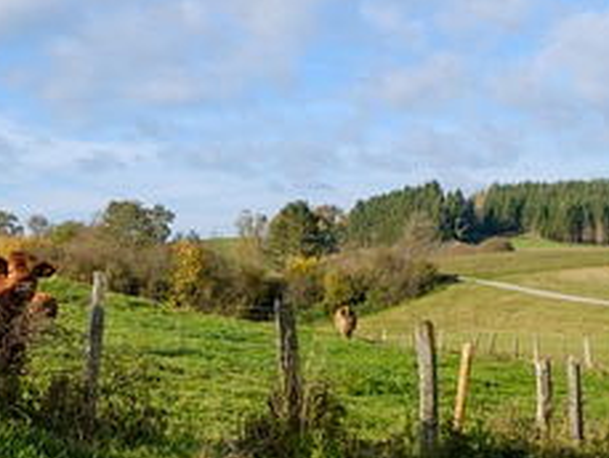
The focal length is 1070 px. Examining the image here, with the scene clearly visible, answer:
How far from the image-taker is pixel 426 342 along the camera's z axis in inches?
541

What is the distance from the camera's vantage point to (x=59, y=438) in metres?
10.4

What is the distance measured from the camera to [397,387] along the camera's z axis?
24.3m

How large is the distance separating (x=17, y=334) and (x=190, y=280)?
5226 cm

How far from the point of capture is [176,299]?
61603 millimetres

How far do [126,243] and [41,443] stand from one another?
55.0 m

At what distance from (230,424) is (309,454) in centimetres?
231

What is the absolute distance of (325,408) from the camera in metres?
12.3

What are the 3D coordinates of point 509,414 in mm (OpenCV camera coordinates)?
(2846, 2624, 15357)

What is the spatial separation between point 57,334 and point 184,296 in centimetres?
5116

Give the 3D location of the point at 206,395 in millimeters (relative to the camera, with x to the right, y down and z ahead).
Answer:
(-1700, 2860, 18100)

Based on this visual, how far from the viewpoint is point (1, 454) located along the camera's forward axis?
31.5ft

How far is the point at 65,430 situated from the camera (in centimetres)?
1075

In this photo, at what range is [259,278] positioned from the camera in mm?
69622

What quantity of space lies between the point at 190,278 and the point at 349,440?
5127cm

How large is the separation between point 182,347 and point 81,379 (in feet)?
51.8

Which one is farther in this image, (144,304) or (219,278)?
(219,278)

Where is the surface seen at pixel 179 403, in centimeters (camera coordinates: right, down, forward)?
(-192, 267, 1610)

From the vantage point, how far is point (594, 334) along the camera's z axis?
224 ft
